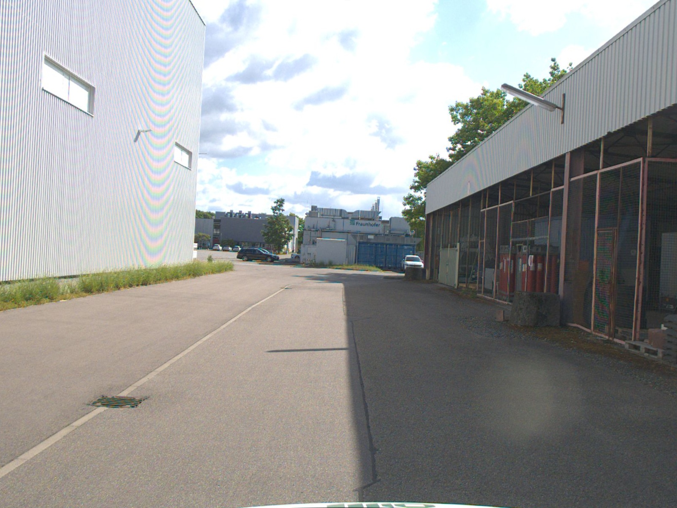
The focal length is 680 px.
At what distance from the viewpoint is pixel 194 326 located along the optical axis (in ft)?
45.4

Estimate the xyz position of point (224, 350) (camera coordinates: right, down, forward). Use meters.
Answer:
(-1.80, 1.46, 10.88)

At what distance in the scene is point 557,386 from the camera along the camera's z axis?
8.29 meters

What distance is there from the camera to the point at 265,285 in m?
31.3

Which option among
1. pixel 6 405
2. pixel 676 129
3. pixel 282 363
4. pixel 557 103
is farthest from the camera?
pixel 676 129

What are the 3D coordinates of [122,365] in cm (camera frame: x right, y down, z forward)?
(-288, 143, 917)

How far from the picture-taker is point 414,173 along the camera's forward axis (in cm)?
5289

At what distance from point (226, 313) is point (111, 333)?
5.14m

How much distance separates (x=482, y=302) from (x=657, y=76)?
12.2m

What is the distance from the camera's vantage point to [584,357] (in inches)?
421

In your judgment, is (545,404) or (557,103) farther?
(557,103)

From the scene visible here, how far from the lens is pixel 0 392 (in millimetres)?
7191

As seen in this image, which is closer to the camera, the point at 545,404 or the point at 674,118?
the point at 545,404

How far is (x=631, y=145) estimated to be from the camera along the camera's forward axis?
71.9 feet

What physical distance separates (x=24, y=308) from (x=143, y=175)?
57.1 ft

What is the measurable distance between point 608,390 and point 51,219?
60.3 feet

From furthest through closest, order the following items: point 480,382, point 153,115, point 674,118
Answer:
1. point 153,115
2. point 674,118
3. point 480,382

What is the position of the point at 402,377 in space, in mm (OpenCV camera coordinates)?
(814, 1498, 8670)

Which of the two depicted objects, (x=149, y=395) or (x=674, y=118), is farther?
(x=674, y=118)

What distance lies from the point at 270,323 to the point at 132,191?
17.0 meters

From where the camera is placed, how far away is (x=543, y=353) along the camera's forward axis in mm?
11025

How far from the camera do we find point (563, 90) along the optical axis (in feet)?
53.4

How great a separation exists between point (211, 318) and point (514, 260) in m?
11.7
